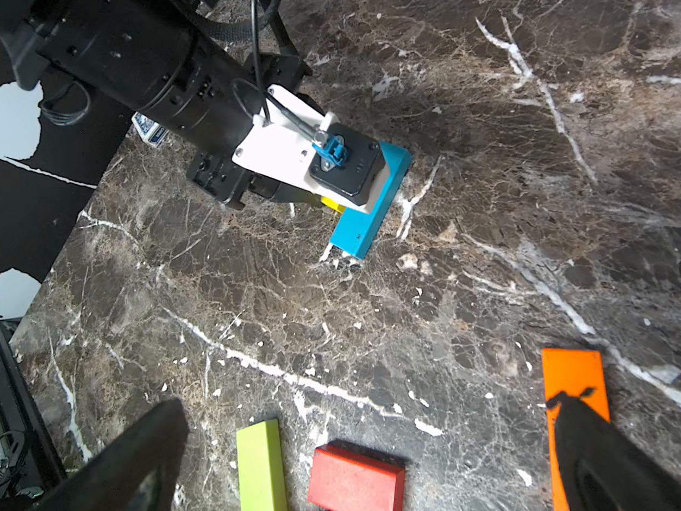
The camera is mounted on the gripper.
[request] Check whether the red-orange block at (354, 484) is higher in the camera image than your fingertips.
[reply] no
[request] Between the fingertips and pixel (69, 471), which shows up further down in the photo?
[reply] pixel (69, 471)
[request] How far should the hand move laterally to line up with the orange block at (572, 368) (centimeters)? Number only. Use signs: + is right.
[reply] 11.2
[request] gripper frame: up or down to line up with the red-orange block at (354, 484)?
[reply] down
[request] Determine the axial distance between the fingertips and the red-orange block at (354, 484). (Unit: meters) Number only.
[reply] 0.071
